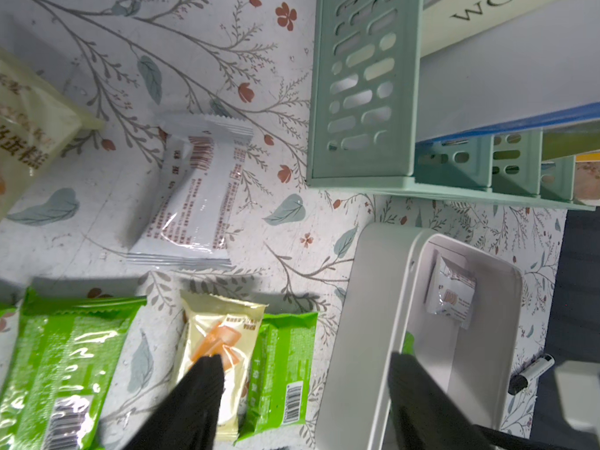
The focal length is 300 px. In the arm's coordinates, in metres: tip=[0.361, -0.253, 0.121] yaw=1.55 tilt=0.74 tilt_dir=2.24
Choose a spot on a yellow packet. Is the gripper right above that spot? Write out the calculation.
Yellow packet: at (220, 340)
Spot straight below the gripper: (207, 291)
Offset right in the picture ≈ 0.005 m
Offset up in the picture ≈ -0.026 m
Picture right, in the arm's axes = (cos(yaw), sin(yaw)) = (cos(1.55), sin(1.55)) = (0.021, 1.000)
Picture up, in the arm's axes = (-sin(yaw), cos(yaw)) = (-1.000, 0.021)
Move = offset right × picture right + offset up × picture up = 0.005 × (0.021, 1.000) + (-0.026) × (-1.000, 0.021) = (0.026, 0.004) m
New position = tip + move = (0.361, -0.253) + (0.026, 0.004) = (0.387, -0.249) m
Distance to move = √(0.026² + 0.004²) = 0.026 m
Lined up (within 0.02 m)? 0.026 ≥ 0.02, so no
